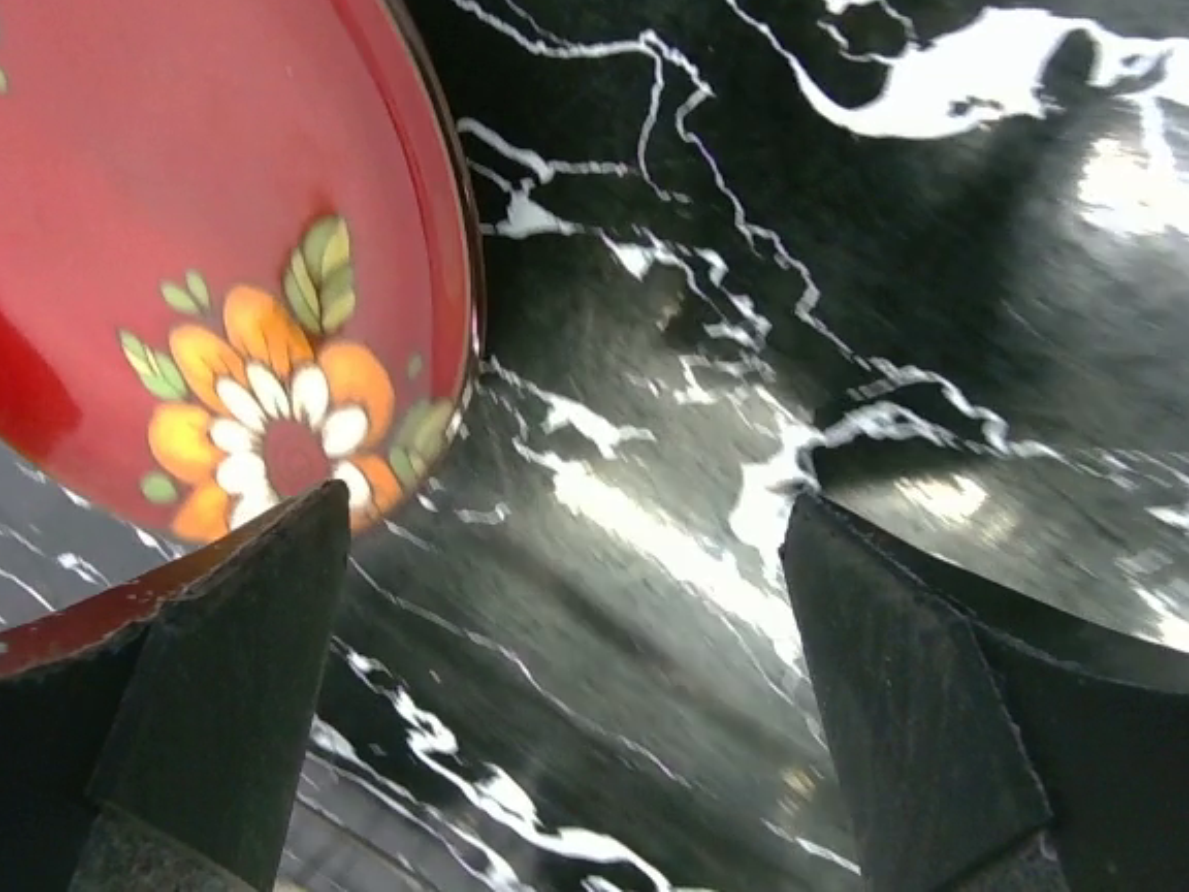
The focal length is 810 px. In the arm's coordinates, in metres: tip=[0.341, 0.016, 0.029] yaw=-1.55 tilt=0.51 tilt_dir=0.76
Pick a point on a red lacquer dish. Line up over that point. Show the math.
Red lacquer dish: at (193, 252)
Where the gripper would land: (593, 458)
Gap right in the image: about -0.081 m
Gap up in the image: about 0.038 m
Image right, in the arm's axes = (cos(yaw), sin(yaw)) = (cos(-1.55), sin(-1.55)) = (0.021, -1.000)
Image up, in the arm's axes = (-sin(yaw), cos(yaw)) = (1.000, 0.021)
Move = gap right * image right + gap up * image up = -0.081 * (0.021, -1.000) + 0.038 * (1.000, 0.021) = (0.036, 0.082) m
Goal = tip + move = (0.341, 0.016) + (0.036, 0.082) = (0.377, 0.098) m
Distance to move = sqrt(0.036^2 + 0.082^2) = 0.090 m
Already lined up (within 0.02 m)? 0.090 >= 0.02, so no
